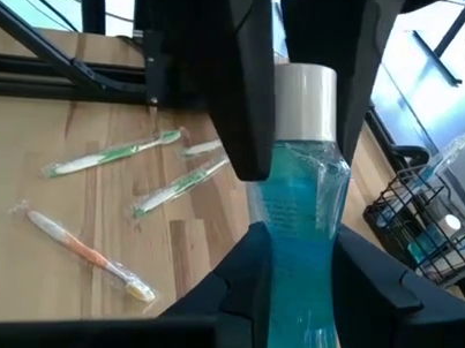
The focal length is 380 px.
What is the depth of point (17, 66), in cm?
56.2
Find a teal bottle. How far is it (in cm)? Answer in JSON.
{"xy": [297, 201], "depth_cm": 9.4}
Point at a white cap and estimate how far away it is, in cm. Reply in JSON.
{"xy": [304, 81], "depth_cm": 9.7}
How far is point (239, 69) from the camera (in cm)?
8.9
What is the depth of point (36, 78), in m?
0.561
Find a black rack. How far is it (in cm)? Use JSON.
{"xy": [404, 214], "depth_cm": 55.8}
